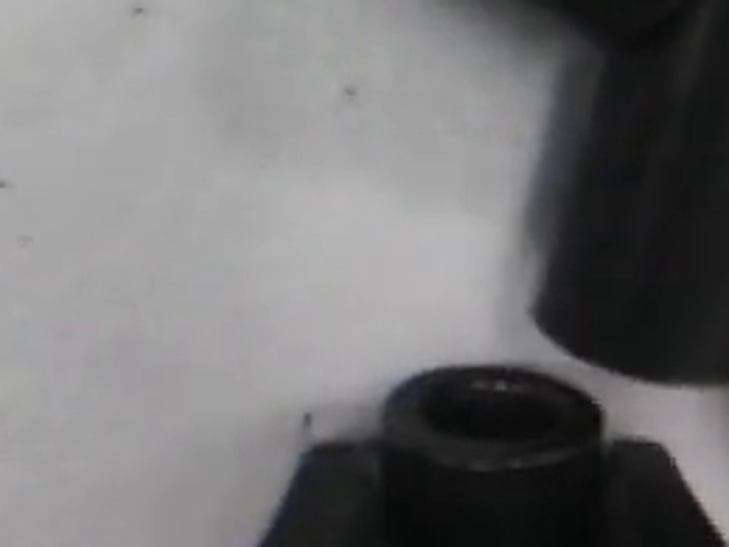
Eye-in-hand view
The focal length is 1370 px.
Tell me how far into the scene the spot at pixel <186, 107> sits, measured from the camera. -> 11.0 cm.
